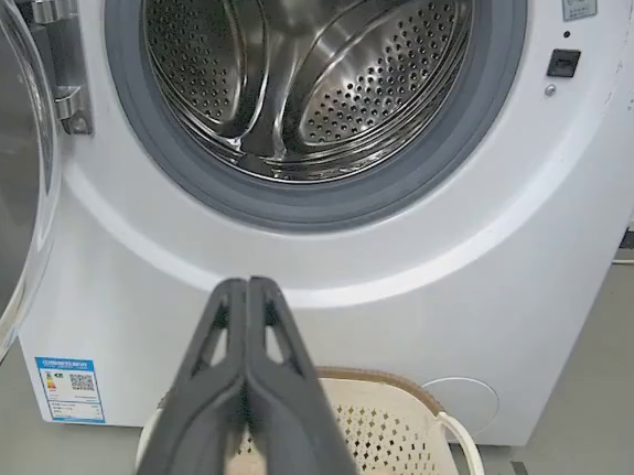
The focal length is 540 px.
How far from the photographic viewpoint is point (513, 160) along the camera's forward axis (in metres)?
0.502

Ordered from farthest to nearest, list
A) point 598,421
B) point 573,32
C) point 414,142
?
point 598,421
point 414,142
point 573,32

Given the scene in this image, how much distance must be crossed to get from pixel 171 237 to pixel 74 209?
0.311 feet

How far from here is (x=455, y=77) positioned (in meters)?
0.496

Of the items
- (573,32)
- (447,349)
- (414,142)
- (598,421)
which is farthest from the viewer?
(598,421)

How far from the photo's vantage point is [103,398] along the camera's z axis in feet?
2.011

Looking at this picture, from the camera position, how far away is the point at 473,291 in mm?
551

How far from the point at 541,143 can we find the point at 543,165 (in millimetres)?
21

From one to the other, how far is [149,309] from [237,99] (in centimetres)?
39.7

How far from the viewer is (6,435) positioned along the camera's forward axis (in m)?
0.644

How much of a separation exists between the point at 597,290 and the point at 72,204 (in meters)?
0.513

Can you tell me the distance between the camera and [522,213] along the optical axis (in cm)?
51.5

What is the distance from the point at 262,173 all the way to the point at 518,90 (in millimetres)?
240

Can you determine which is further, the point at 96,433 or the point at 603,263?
the point at 96,433

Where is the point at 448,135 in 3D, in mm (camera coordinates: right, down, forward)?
(113, -89, 492)

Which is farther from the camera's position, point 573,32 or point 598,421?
point 598,421

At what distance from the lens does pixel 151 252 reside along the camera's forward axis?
525mm

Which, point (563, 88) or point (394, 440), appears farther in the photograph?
point (394, 440)

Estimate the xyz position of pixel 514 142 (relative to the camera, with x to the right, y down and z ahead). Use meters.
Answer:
(0.171, -0.082, 0.494)

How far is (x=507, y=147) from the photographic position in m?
0.496

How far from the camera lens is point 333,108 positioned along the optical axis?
2.597 ft

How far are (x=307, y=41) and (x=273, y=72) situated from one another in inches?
2.53

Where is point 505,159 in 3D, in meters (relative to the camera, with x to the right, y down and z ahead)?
(0.166, -0.069, 0.502)
